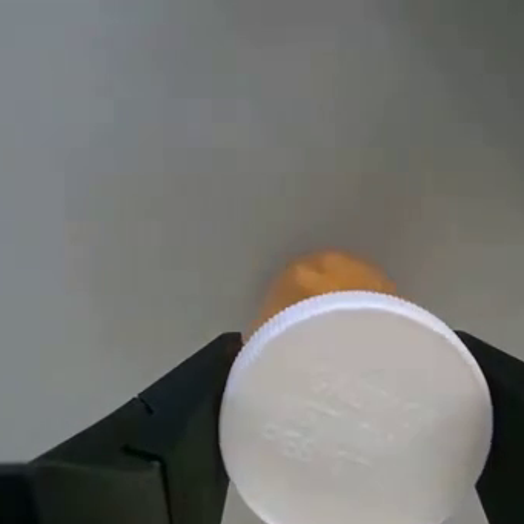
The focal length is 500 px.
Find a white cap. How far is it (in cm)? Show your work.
Location: (357, 423)
Endpoints: (220, 421), (490, 421)
Span in pixels = 490 − 220 = 270 px
Physical span ≈ 4.4 cm
Distance = focal length × physical span ÷ span in pixels = 500 × 4.4 ÷ 270 = 8.1 cm
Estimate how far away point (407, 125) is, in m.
0.133
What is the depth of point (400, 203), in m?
0.138
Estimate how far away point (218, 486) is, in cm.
8.5
